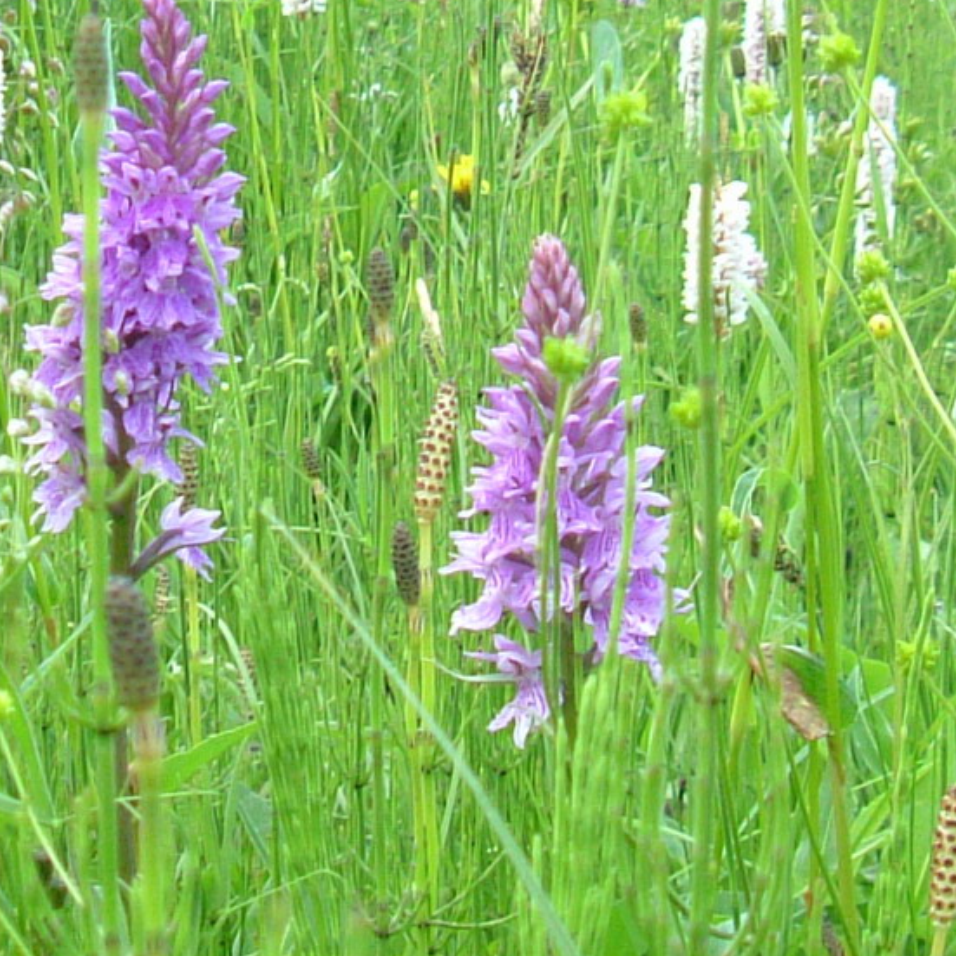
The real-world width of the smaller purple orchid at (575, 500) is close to 36 mm.
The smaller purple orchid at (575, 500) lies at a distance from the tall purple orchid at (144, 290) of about 96 mm.
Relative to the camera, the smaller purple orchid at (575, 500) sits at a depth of 510 mm.
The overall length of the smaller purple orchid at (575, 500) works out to 90 mm.
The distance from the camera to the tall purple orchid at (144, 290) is 538 mm.
